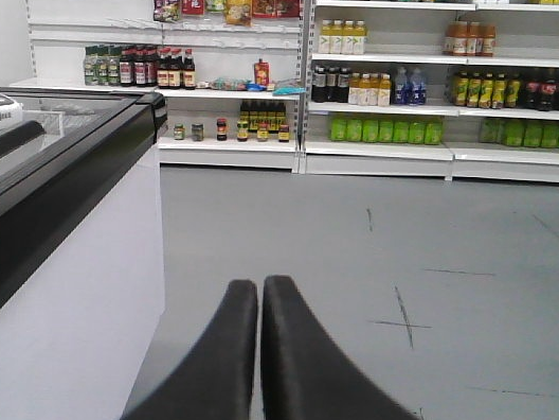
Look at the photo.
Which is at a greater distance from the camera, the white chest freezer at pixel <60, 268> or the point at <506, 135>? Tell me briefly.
The more distant is the point at <506, 135>.

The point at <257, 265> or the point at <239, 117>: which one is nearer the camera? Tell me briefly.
It's the point at <257, 265>.

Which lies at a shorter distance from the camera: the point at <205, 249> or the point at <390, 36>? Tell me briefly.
Going with the point at <205, 249>.

